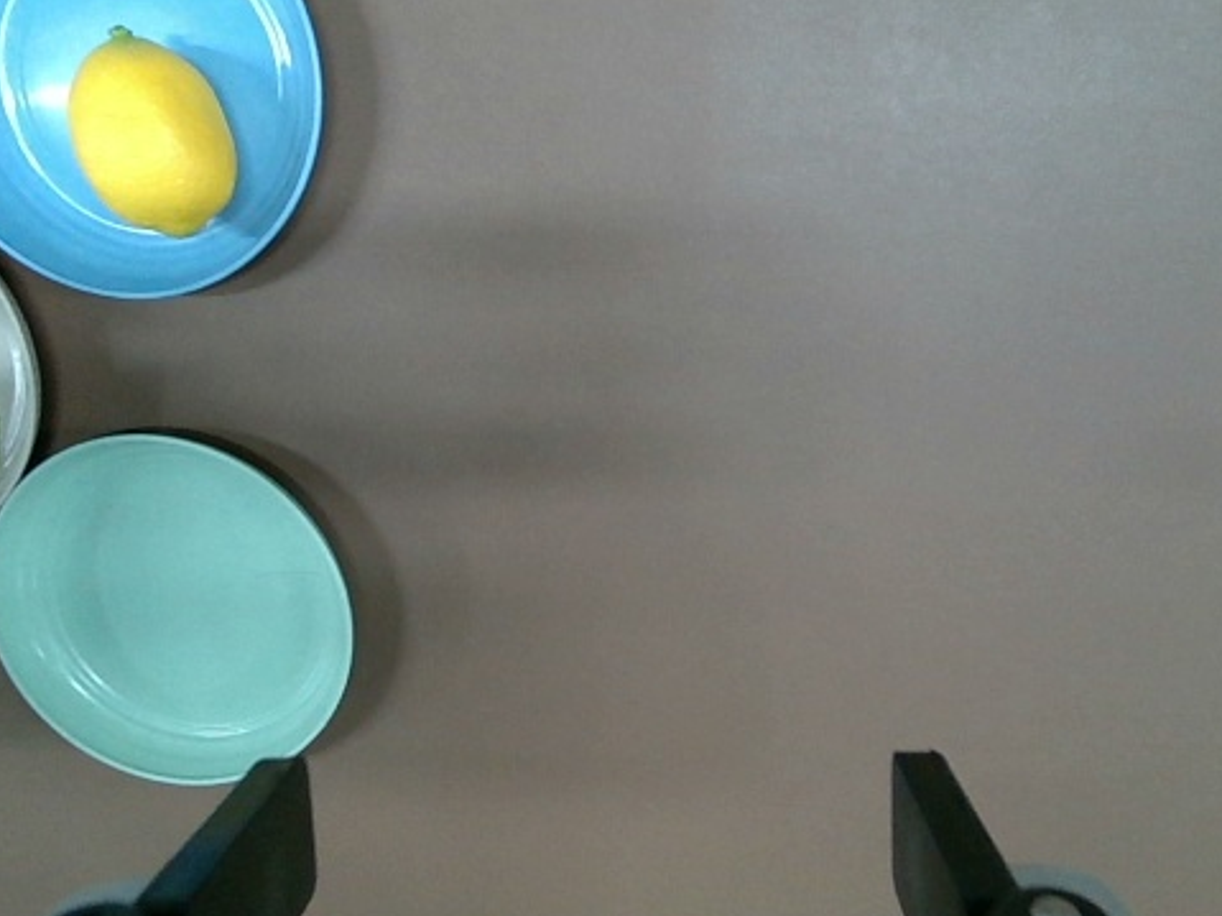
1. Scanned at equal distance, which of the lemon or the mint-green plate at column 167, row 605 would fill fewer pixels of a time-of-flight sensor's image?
The lemon
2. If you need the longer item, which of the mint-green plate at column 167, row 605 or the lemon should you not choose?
The lemon
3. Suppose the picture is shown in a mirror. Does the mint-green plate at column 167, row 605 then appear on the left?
No
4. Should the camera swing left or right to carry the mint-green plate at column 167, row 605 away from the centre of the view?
Right
